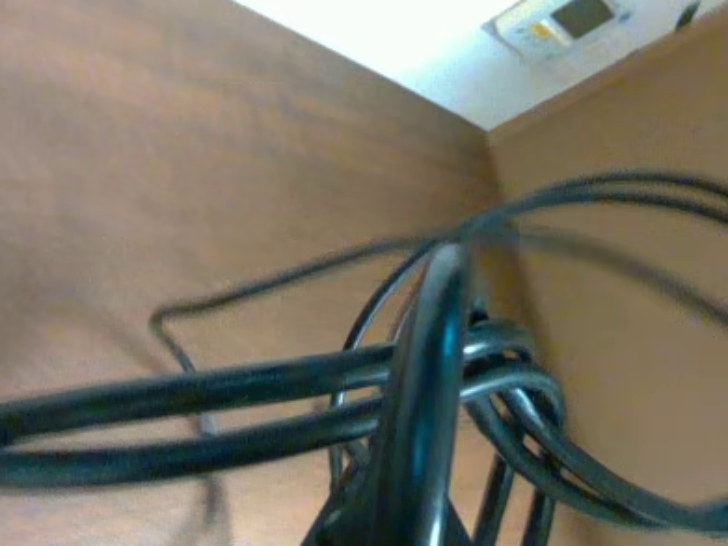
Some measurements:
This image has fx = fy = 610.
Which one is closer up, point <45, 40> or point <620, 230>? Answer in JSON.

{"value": "point <45, 40>"}

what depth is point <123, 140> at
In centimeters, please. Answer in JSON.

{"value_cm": 42.3}

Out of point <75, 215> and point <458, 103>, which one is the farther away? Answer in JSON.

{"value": "point <458, 103>"}

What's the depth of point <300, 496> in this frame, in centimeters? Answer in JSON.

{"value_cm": 43.2}

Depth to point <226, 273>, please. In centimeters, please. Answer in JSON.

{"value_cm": 45.0}

